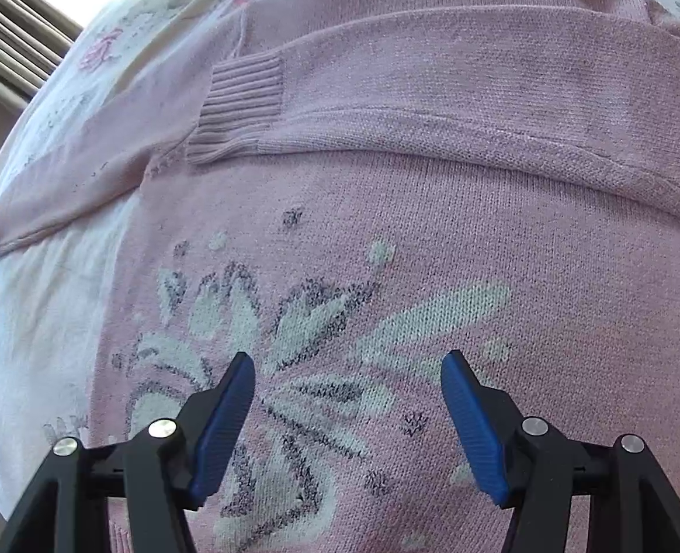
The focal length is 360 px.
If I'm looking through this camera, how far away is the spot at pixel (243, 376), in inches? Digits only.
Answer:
4.3
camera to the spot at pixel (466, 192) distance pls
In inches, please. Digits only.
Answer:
6.8
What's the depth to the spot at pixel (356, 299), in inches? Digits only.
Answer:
7.1
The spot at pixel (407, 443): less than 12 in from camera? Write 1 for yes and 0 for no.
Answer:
1
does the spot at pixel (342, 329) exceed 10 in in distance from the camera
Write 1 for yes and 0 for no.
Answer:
0
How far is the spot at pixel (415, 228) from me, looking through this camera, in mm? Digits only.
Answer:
178
